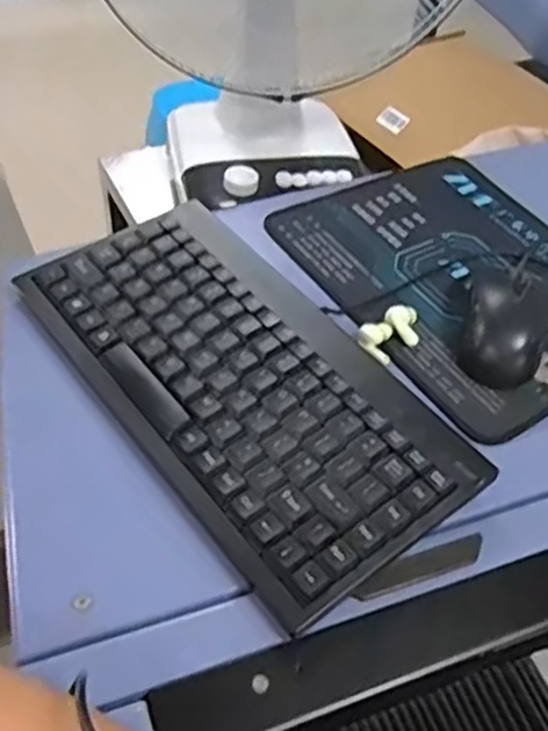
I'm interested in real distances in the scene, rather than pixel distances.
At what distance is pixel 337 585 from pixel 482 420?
0.158 metres

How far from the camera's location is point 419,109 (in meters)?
1.492

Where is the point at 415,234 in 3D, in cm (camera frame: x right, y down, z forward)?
(11.1, -10.3, 59.2)

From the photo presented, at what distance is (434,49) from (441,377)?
114.5 cm

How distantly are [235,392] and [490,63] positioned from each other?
1295mm

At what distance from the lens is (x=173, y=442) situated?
41.9cm

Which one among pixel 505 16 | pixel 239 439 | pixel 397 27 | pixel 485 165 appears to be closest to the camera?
pixel 239 439

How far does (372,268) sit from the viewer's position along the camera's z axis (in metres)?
0.562

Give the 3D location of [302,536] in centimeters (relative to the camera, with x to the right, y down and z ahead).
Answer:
(1.4, 8.7, 38.6)

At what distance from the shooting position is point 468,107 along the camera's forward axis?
1524mm

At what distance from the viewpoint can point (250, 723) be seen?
1.133ft

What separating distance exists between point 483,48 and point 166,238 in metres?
1.188

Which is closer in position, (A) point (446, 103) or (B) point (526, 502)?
(B) point (526, 502)

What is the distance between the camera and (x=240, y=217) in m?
0.597

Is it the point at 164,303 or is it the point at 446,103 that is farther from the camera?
the point at 446,103

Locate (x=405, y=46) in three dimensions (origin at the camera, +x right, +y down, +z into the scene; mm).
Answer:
(173, -420, 985)

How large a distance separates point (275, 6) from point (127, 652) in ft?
2.758

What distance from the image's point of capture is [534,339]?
0.492m

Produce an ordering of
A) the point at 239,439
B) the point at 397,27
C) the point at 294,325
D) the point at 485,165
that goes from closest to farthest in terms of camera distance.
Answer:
the point at 239,439
the point at 294,325
the point at 485,165
the point at 397,27

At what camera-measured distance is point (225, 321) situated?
48.0 centimetres

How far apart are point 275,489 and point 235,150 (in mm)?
778

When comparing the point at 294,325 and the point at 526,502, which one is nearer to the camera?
the point at 526,502

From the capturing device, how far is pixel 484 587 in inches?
15.67
